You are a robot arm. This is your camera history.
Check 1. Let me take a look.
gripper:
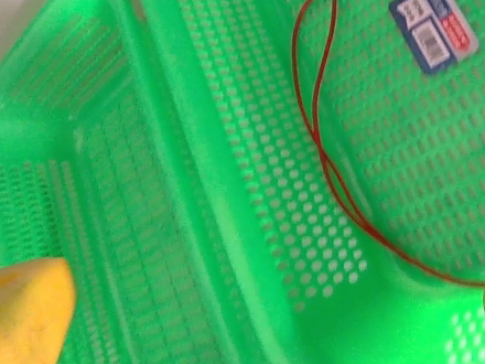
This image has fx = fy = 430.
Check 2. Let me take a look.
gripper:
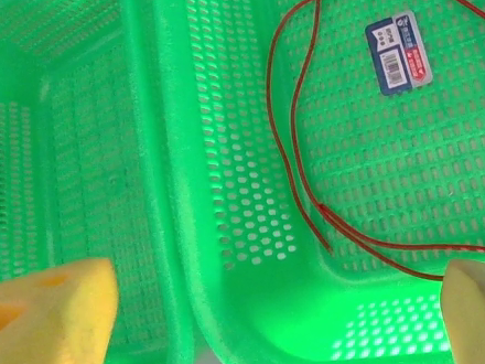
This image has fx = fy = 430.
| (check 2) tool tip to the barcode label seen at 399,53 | 233 millimetres |
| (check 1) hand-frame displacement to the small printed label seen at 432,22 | right 92 millimetres, up 12 millimetres, forward 190 millimetres |
